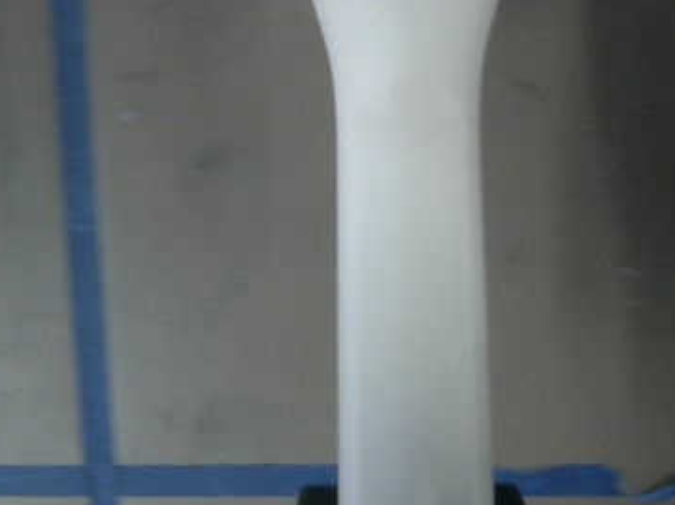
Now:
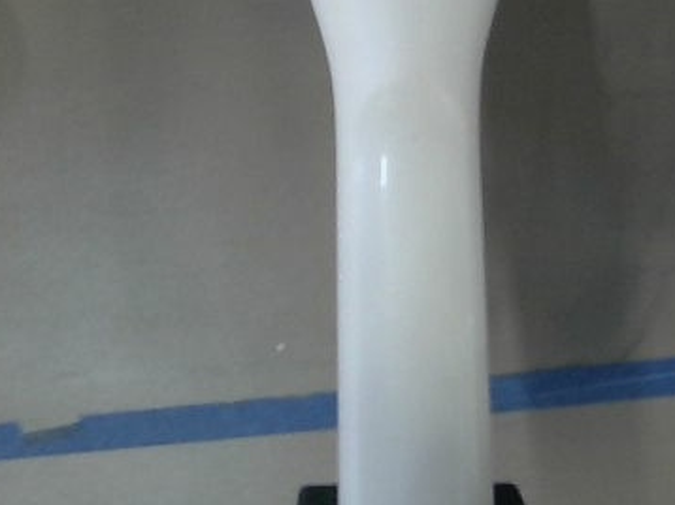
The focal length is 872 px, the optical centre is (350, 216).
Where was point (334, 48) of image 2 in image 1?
moved
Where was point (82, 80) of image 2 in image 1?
out of view
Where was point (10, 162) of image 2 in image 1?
out of view
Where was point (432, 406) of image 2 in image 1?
moved
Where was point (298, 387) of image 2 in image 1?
out of view
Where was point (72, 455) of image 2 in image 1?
out of view
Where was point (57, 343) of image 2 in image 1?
out of view
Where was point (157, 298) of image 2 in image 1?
out of view
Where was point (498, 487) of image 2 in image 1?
on the gripper
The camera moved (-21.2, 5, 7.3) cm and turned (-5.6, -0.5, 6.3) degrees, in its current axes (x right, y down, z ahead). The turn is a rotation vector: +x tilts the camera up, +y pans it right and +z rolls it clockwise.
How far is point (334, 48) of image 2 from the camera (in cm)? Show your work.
Match in image 1: it moved, so can't triangulate
Depth by eye: about 14.0 cm
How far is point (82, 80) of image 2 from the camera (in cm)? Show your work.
Match in image 1: out of view, so can't triangulate
Depth by eye: about 19.9 cm
